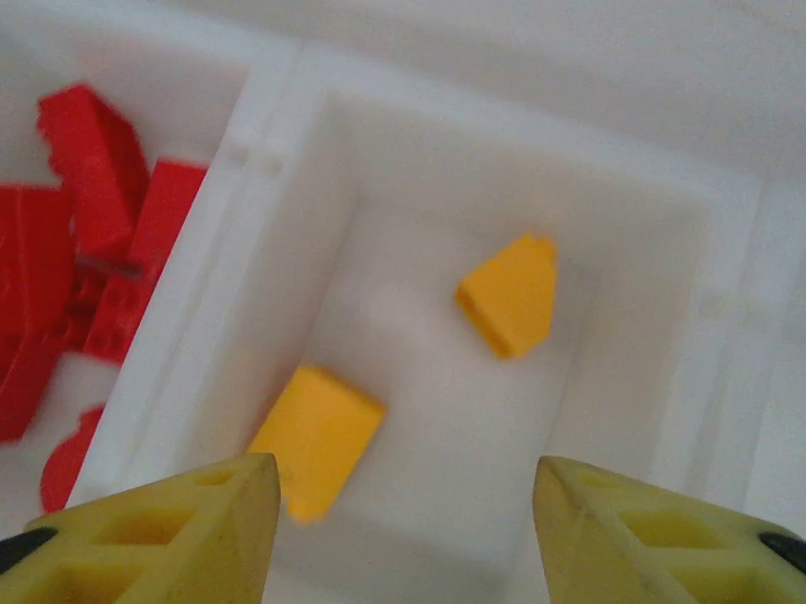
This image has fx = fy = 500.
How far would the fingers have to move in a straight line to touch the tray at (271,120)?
The tray at (271,120) is 9.3 cm away.
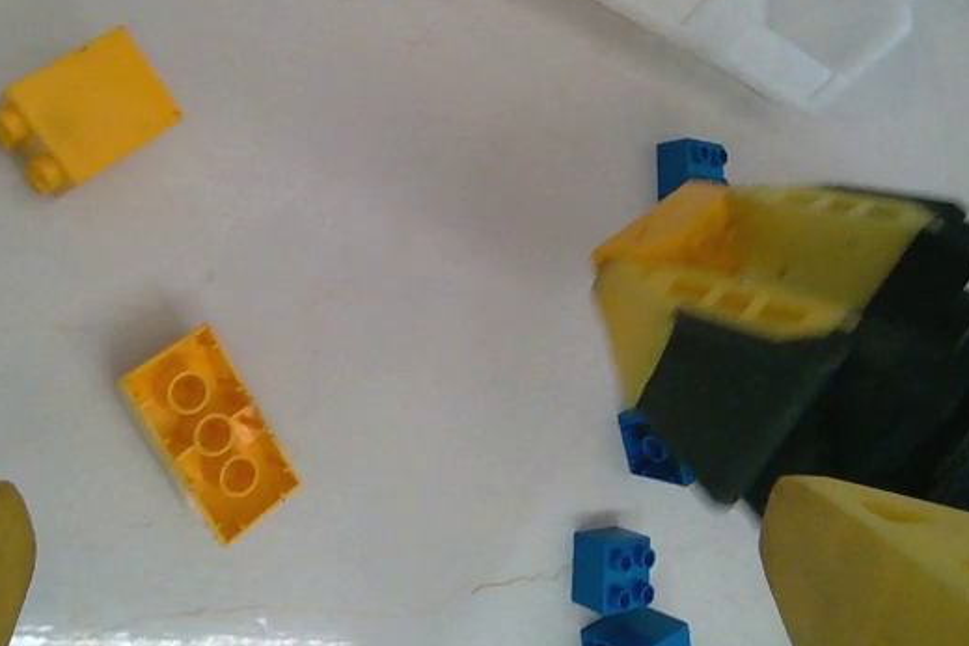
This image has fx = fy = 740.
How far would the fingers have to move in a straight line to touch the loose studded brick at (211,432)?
The loose studded brick at (211,432) is 14.6 cm away.
